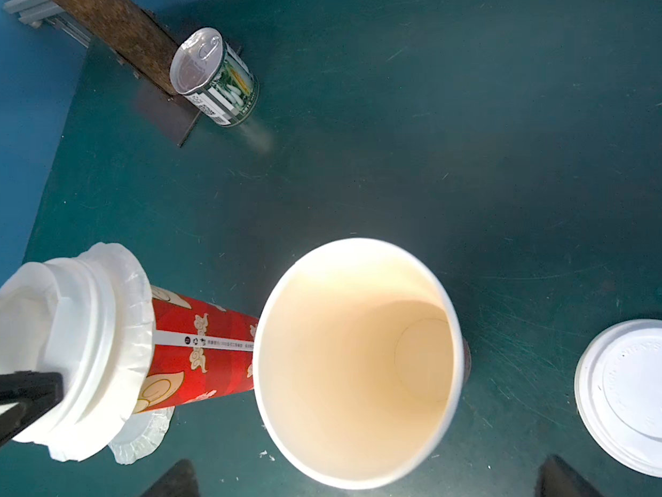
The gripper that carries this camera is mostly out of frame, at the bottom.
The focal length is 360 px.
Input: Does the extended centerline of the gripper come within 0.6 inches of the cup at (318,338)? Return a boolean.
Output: false
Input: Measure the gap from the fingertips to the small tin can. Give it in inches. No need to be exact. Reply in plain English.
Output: Distance from the claw tips to the small tin can is estimated at 16 inches.
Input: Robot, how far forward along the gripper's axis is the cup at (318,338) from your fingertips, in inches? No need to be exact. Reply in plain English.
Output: The axial distance from the jaws to the cup at (318,338) is 4 inches.
